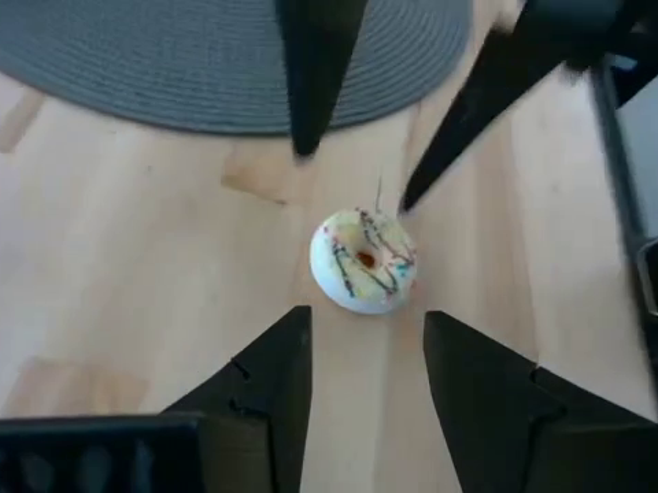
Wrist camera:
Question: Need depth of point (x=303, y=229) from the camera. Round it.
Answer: 21 cm

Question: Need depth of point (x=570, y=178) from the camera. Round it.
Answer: 27 cm

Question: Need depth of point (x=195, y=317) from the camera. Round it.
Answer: 18 cm

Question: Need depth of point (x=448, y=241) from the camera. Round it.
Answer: 23 cm

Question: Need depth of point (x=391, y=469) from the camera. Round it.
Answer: 17 cm

